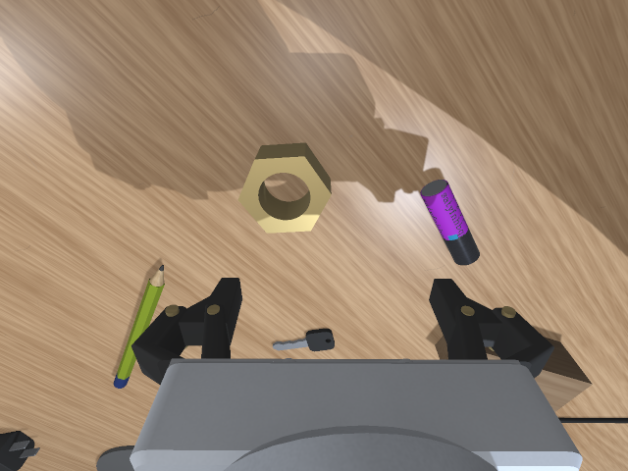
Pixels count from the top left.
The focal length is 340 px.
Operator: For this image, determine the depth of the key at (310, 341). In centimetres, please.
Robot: ~23.8 cm
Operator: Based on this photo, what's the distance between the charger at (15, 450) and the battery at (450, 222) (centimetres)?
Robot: ~41.1 cm
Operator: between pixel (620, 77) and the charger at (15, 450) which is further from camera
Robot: the charger at (15, 450)
